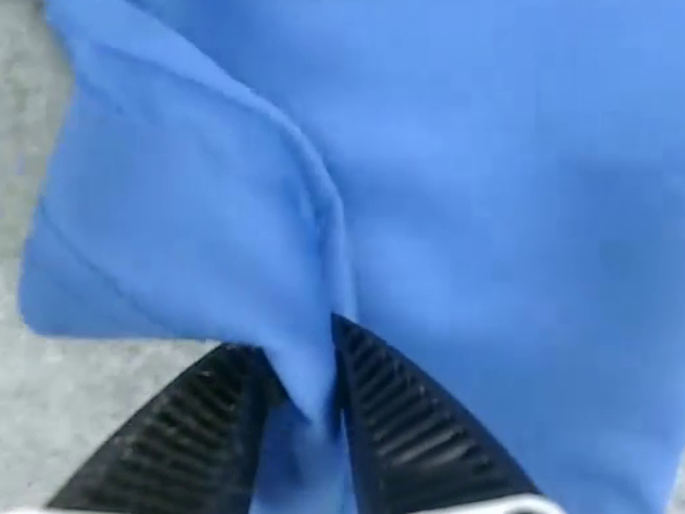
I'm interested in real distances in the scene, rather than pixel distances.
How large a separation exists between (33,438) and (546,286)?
15.3 cm

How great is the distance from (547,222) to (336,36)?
0.06 m

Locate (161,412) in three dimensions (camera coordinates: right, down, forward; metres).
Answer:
(-0.030, 0.025, 0.099)

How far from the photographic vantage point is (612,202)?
0.13m

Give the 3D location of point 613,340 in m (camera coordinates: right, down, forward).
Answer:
(0.065, 0.020, 0.146)

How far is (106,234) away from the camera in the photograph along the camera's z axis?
5.34 inches

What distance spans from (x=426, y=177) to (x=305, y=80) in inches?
1.29

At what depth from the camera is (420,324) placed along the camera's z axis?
5.73 inches

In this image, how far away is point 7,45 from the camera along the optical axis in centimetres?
12.6

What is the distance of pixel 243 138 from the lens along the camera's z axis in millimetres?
126

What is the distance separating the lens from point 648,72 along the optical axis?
11.9cm

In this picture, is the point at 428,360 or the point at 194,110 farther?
the point at 428,360

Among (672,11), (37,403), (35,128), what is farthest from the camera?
(37,403)

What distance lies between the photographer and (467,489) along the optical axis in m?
0.09

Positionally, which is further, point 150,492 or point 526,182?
point 526,182

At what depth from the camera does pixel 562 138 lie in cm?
12.7

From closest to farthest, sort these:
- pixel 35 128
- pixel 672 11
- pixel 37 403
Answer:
1. pixel 672 11
2. pixel 35 128
3. pixel 37 403

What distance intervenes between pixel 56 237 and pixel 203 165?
3.9 centimetres

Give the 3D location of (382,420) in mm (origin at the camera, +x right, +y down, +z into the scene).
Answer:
(7, 27, 101)

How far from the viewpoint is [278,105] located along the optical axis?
12.5 centimetres

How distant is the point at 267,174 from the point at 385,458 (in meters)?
0.07

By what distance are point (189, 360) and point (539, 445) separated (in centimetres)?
9.5

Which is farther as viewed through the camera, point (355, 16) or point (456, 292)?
point (456, 292)
